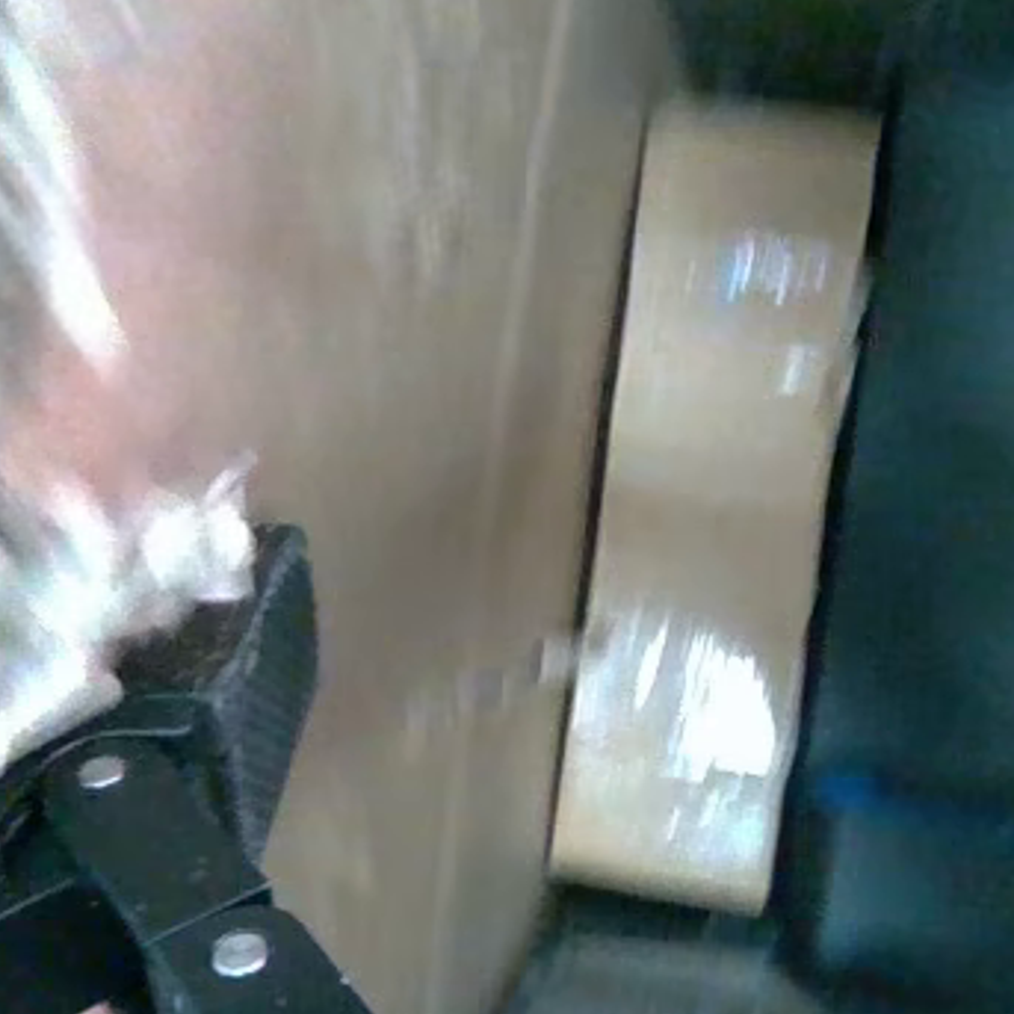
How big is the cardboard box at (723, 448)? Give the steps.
Actual size ~ 18.9 cm
Edge pixels: (660, 901), (771, 104)
Size in the image = sqrt((771 - 660)**2 + (901 - 104)**2) = 805 px
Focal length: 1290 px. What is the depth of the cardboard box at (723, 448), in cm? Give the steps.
Distance = focal length * actual size / size in the image = 1290 * 18.9 / 805 = 30.3 cm
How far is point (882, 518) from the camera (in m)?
0.323
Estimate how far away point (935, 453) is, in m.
0.320
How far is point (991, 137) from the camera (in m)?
0.312
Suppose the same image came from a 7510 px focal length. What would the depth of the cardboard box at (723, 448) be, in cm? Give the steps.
Distance = focal length * actual size / size in the image = 7510 * 18.9 / 805 = 176.3 cm
